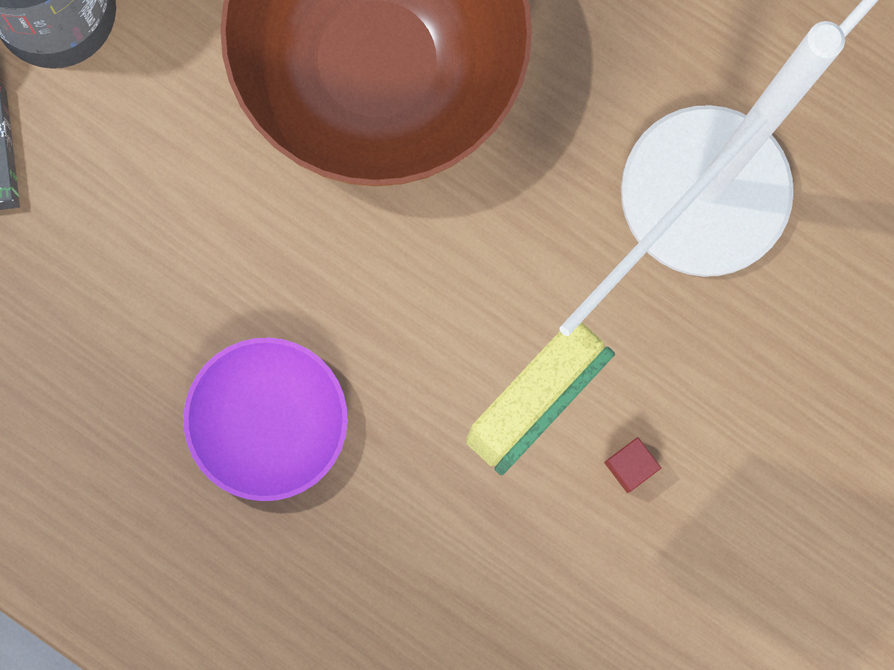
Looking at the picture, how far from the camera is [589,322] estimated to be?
56.61 inches

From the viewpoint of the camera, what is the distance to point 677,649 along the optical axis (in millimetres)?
1418

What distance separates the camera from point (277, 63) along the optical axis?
1.434 m

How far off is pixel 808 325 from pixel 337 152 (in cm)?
30.6

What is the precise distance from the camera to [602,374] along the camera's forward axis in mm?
1435

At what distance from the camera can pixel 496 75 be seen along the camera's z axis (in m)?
1.420

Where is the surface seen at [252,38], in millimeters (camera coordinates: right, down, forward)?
(-117, -178, 1418)

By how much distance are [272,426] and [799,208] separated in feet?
1.146

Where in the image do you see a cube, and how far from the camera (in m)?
[632,464], 1.406 m

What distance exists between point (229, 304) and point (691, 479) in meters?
0.299

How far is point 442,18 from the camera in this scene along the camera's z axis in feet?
4.754

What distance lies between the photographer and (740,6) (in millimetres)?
1461

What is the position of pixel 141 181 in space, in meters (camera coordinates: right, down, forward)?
(-0.187, -0.094, 1.441)

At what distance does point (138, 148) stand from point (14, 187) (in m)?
0.079

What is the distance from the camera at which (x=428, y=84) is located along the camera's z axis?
4.749 feet

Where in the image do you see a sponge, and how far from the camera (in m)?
(537, 397), 1.115 m
